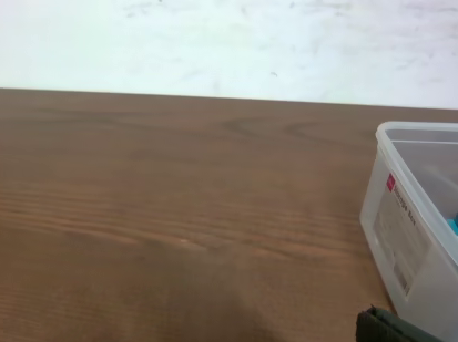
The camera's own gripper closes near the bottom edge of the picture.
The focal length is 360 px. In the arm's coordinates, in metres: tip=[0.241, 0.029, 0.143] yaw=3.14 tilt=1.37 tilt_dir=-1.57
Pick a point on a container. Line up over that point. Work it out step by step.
Container: at (448, 166)
Where the gripper would land: below the picture
Gap right in the picture ~ 0.243 m
Gap up in the picture ~ 0.223 m
Picture right, in the arm's axes = (cos(yaw), sin(yaw)) = (cos(3.14), sin(3.14)) = (-1.000, 0.002)
Picture up, in the arm's axes = (-sin(yaw), cos(yaw)) = (-0.002, -1.000)
Move = gap right * picture right + gap up * picture up = 0.243 * (-1.000, 0.002) + 0.223 * (-0.002, -1.000) = (-0.243, -0.223) m
Goal = tip + move = (0.241, 0.029) + (-0.243, -0.223) = (-0.002, -0.194) m
Length of the move = sqrt((-0.243)**2 + (-0.223)**2) = 0.330 m
Lined up already (within 0.02 m)? 0.330 >= 0.02, so no
